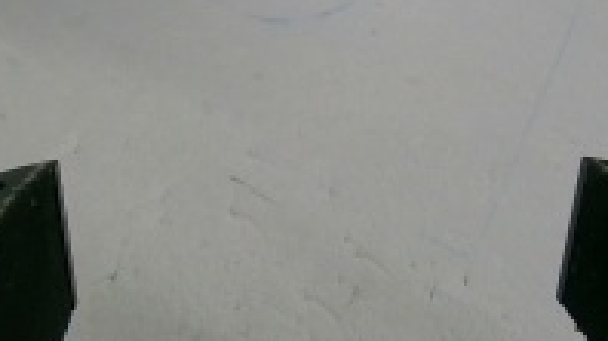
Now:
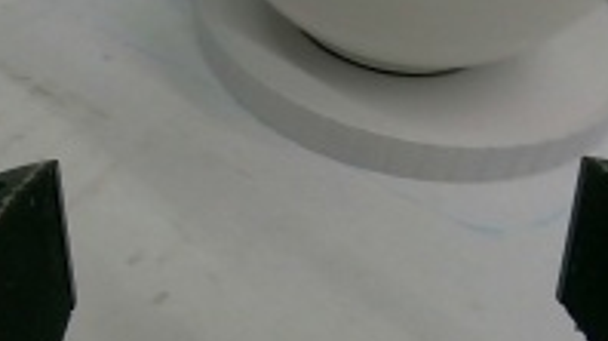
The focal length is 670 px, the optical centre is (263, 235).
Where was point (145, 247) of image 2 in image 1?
out of view
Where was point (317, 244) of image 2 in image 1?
[116, 34]
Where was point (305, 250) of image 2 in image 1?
[104, 39]
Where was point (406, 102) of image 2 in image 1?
out of view
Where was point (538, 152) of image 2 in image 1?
out of view
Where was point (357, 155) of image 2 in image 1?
out of view
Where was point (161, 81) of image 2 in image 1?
out of view
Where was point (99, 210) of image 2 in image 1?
out of view
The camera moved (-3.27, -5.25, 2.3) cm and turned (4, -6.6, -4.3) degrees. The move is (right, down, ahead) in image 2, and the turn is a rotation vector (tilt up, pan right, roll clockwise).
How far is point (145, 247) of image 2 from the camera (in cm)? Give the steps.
In image 1: out of view, so can't triangulate
Depth by eye ≈ 18.6 cm
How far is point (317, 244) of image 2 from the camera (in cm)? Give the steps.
In image 1: (116, 34)
Lens distortion: small
Without the rotation = (116, 34) rotated by (-4, 6.6, 4.3) degrees = (210, 80)
Shift in y = 80 - 244 = -164 px
Pixels from centre = 80 - 235 = -155 px
Depth = (focal length · move down - pixels from centre · move ahead) / shift = (670 · (-5.25) - (-155) · 2.3) / (-164) = (-3517.5 - (-356.5)) / (-164) = -3161 / (-164) = 19.3 cm
